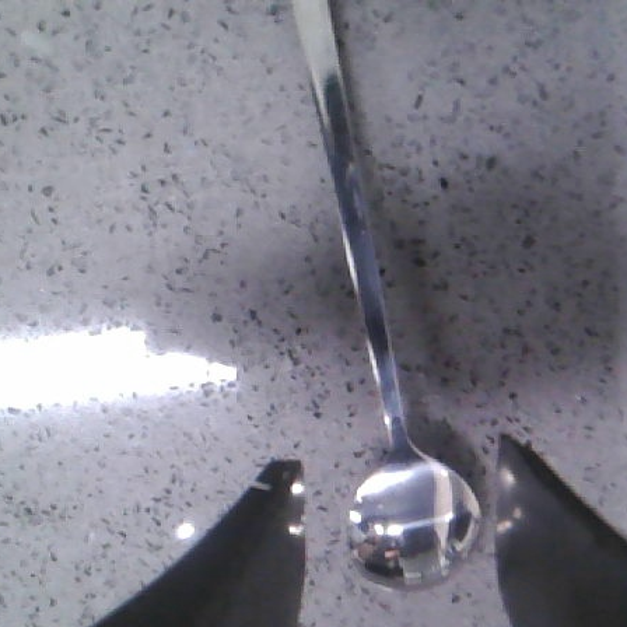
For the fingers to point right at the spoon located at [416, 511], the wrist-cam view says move down.
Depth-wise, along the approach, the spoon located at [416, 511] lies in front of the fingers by 63 mm.
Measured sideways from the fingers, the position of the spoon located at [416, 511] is 3 mm to the right.
